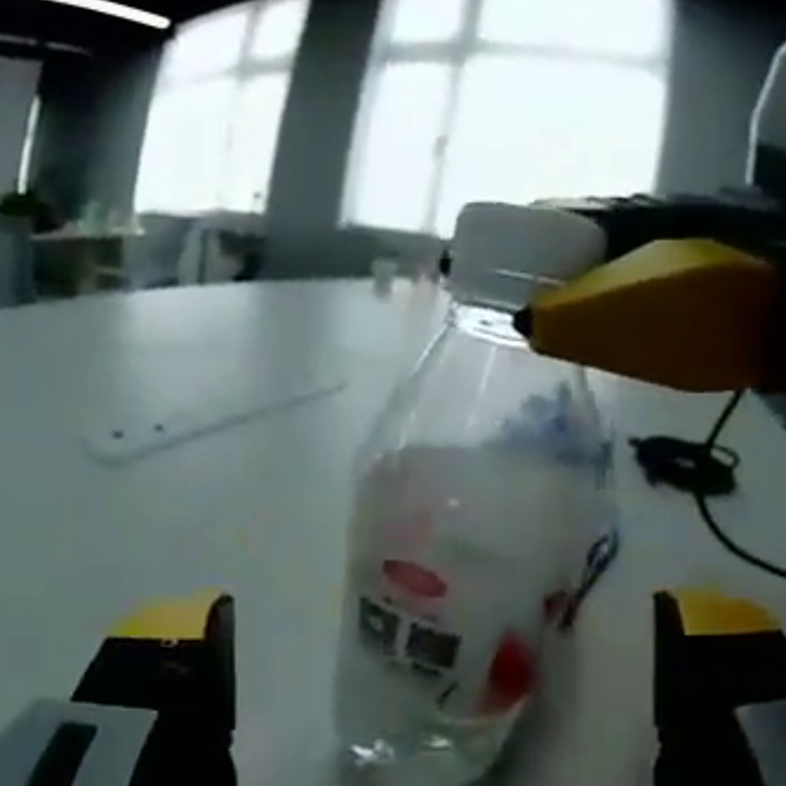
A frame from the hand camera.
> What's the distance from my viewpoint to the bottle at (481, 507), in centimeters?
9.1 cm
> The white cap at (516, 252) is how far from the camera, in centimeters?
8.5 cm
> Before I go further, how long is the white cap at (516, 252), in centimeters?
2.7 cm
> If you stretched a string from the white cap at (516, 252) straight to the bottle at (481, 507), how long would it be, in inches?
1.8 in
